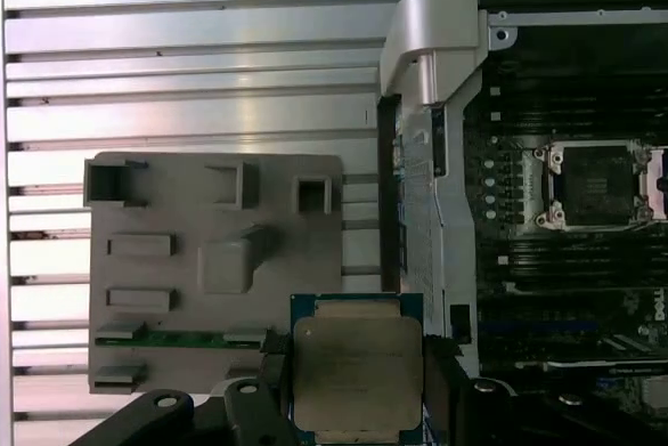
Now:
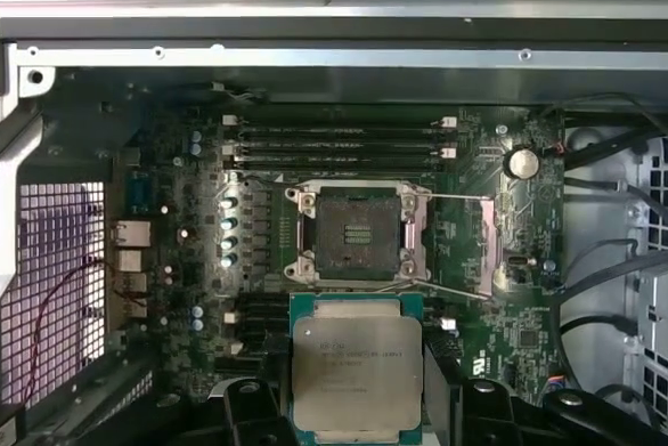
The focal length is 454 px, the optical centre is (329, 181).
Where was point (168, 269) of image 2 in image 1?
hidden
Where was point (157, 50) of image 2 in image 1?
[600, 12]
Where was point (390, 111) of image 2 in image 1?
[618, 82]
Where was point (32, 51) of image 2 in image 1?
[502, 15]
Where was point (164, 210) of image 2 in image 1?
hidden
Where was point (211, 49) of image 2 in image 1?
[641, 10]
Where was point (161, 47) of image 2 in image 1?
[603, 9]
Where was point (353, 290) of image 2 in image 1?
[597, 233]
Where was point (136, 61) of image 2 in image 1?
[582, 20]
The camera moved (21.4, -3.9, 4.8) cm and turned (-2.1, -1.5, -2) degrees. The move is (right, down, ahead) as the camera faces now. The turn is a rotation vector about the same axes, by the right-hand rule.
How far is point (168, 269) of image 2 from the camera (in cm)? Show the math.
Match in image 1: hidden, so can't triangulate
Depth ≈ 31.6 cm
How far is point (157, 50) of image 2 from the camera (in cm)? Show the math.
Match in image 1: (600, 12)
Lens distortion: small
Without the rotation = (600, 12) rotated by (2.1, 1.5, 2) degrees = (627, 0)
Disparity in x = 627 - 157 = 470 px
Pixels from centre = 627 - 329 = 298 px
Depth = (focal length × move right - pixels from centre × move ahead) / disparity = (454 × 21.4 - 298 × 4.8) / 470 = (9715.6 - 1430.4) / 470 = 8285.2 / 470 = 17.6 cm
